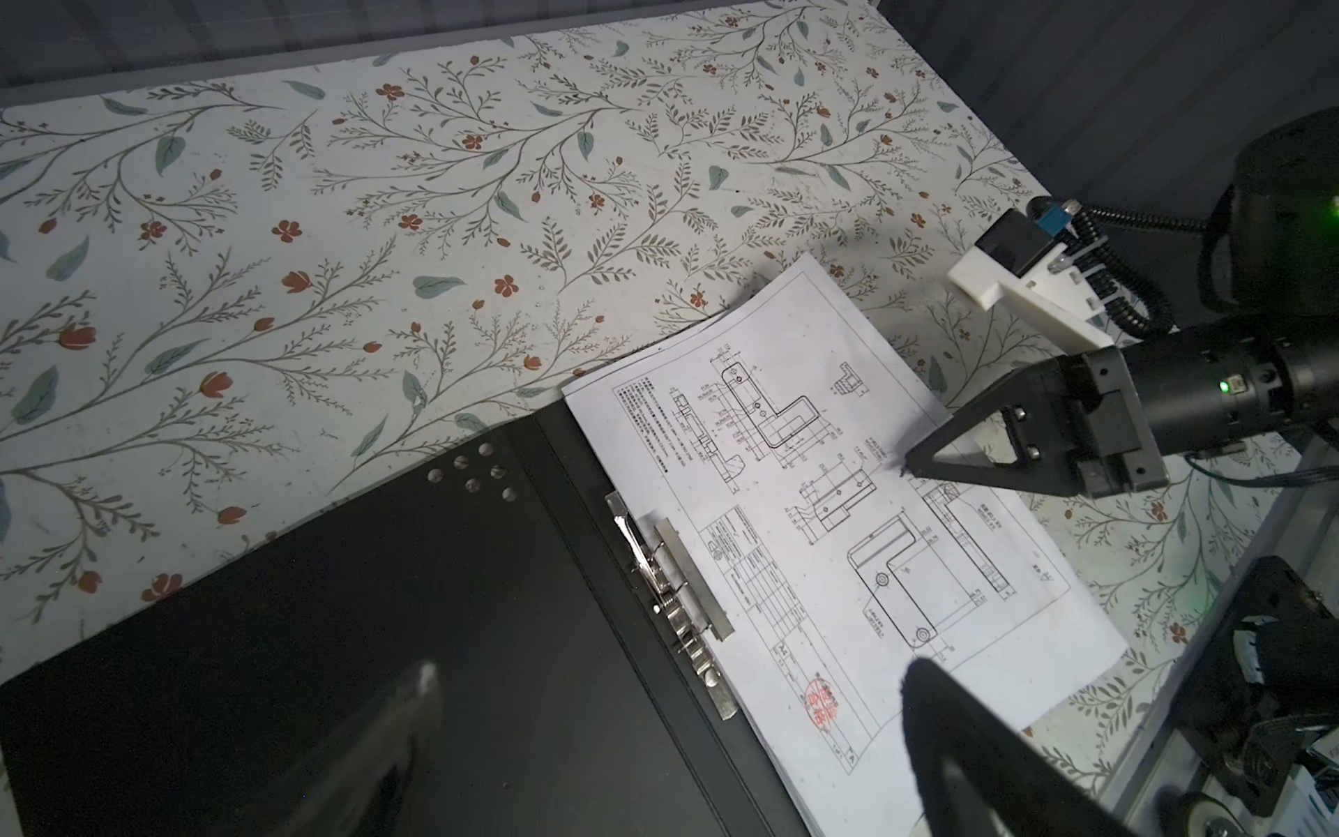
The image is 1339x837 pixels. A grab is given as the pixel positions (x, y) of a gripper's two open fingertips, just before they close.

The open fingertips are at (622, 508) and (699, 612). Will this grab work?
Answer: No

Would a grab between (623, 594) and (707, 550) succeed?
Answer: Yes

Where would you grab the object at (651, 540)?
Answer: [[638, 594], [697, 550]]

